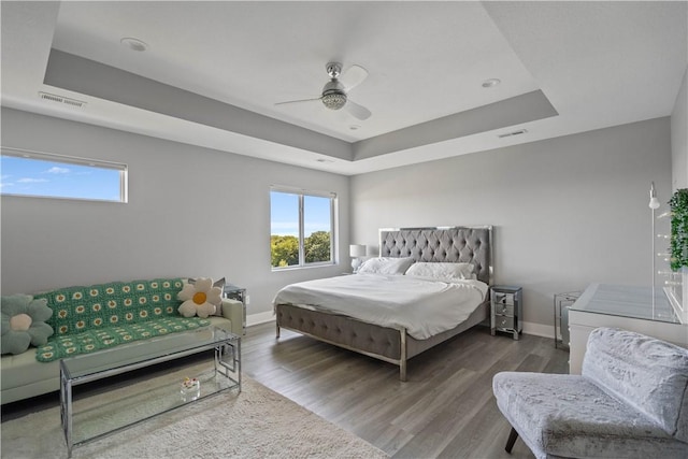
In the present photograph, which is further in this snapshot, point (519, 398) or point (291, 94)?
point (291, 94)

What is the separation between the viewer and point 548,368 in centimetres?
316

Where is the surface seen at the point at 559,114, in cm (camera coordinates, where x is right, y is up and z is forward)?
(218, 117, 326)

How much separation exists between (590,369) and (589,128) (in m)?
3.05

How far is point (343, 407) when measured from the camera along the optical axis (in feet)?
8.18

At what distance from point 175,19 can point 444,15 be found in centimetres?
184

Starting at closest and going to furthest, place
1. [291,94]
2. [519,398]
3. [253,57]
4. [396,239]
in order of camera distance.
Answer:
1. [519,398]
2. [253,57]
3. [291,94]
4. [396,239]

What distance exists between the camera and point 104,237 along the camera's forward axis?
3.53 meters

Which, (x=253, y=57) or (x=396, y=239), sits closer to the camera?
(x=253, y=57)

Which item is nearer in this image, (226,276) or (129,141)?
(129,141)

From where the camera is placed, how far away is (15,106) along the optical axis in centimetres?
300

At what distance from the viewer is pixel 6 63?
2.21 metres

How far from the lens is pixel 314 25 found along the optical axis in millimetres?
2287

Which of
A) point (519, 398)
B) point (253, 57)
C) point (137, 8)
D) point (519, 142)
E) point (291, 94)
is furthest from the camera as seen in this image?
point (519, 142)

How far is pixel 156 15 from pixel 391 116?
8.81 ft

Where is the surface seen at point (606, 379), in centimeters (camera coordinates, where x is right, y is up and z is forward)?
(142, -81, 174)

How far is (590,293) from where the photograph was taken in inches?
109

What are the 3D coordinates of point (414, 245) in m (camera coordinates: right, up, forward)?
(1.16, -0.27, 5.33)

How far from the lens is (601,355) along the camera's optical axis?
5.93ft

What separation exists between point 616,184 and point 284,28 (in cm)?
390

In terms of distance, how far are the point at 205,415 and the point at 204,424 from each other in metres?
0.11

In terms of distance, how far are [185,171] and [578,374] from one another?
14.7 ft

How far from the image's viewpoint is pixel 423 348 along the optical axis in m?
3.14
